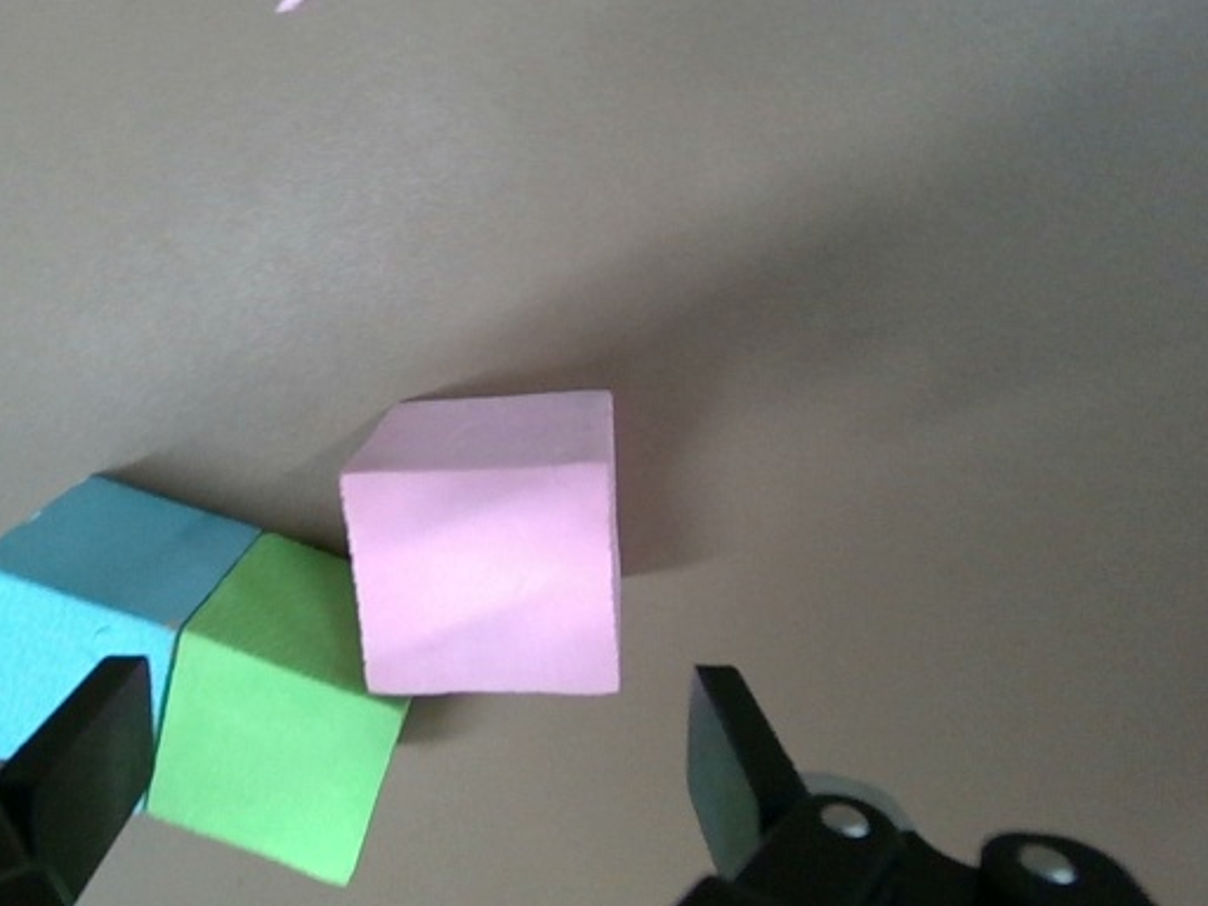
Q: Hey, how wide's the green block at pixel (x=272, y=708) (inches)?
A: I'd say 2.3 inches.
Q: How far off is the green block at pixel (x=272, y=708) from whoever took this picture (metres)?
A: Estimated at 0.234 metres.
